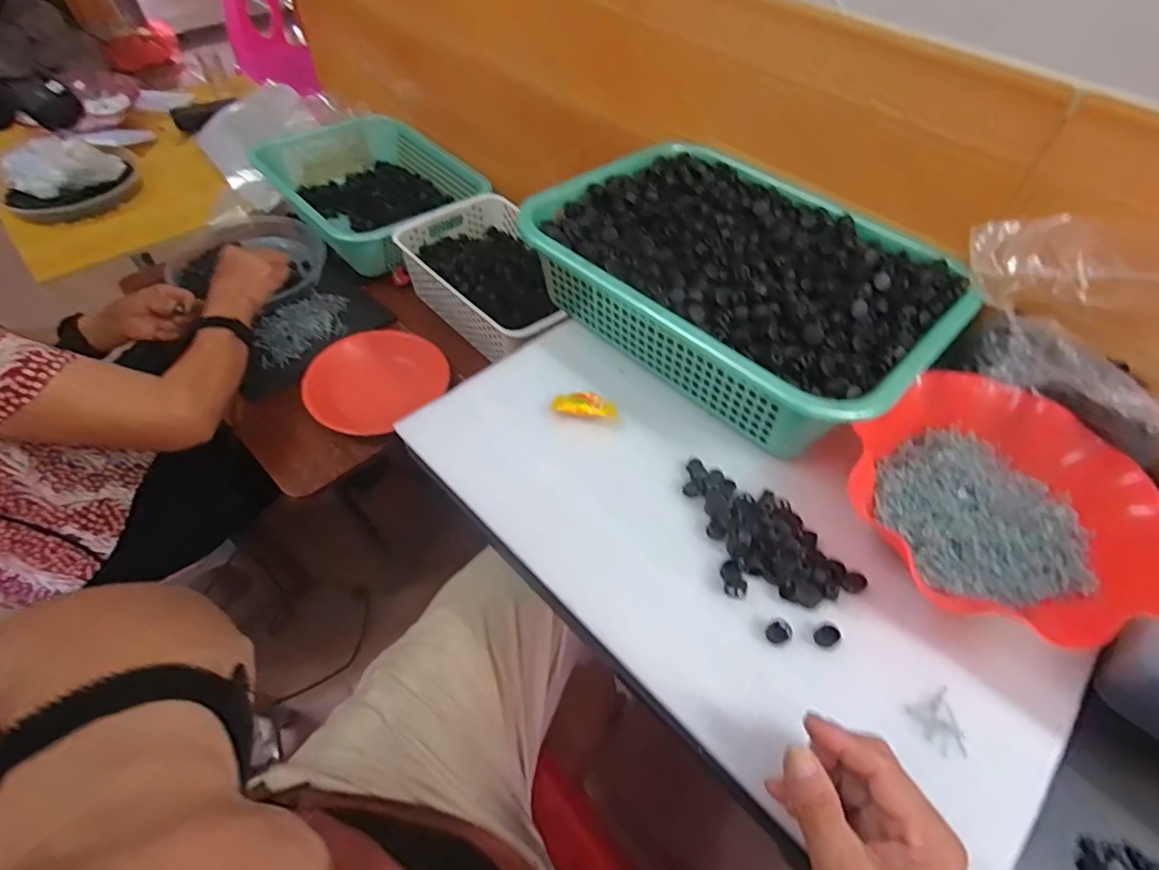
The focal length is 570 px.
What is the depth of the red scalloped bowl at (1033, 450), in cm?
44.6
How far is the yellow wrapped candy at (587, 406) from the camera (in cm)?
52.3
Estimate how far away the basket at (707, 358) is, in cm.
57.7
